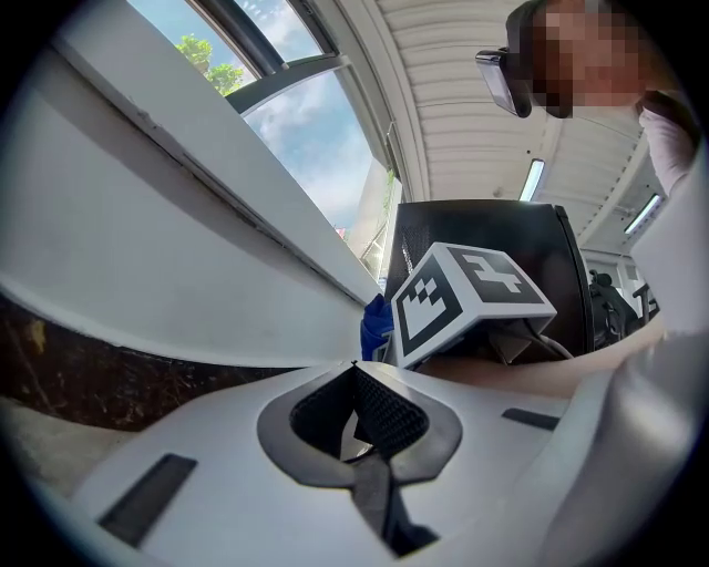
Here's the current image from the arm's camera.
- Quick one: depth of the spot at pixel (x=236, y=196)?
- 16.5 centimeters
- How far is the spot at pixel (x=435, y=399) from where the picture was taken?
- 6.1 centimeters
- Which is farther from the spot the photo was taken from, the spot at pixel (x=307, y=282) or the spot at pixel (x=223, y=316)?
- the spot at pixel (x=307, y=282)
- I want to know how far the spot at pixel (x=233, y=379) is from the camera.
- 18.1 centimeters
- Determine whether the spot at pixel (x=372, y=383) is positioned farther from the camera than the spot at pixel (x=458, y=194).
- no
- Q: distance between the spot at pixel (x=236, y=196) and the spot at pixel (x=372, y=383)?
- 23.3 centimeters
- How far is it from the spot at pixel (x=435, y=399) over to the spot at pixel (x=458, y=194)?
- 358.1 centimeters
